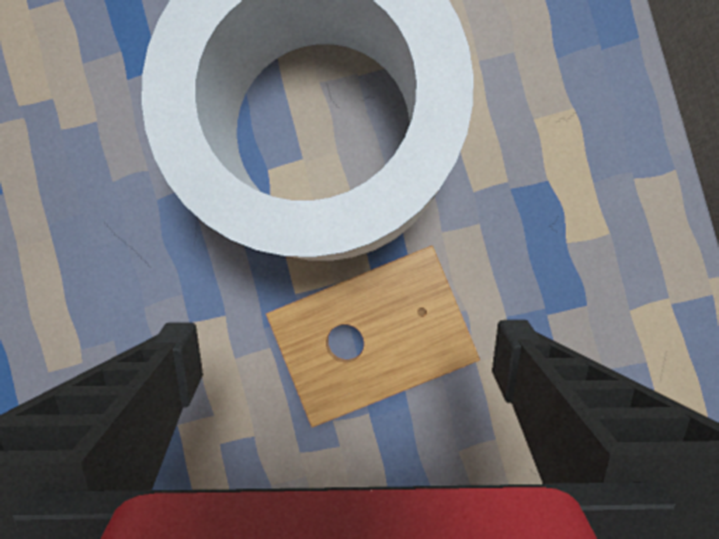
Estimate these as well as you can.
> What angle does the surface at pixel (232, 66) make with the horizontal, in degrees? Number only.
90
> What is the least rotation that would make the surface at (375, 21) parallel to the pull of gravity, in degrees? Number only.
0
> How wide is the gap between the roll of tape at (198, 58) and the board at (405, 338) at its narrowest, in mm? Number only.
8
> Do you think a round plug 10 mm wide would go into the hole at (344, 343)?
Yes
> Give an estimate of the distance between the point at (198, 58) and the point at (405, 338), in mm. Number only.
130
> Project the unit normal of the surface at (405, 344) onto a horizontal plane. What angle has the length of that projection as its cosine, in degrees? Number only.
90
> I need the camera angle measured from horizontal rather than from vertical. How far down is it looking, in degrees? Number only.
87
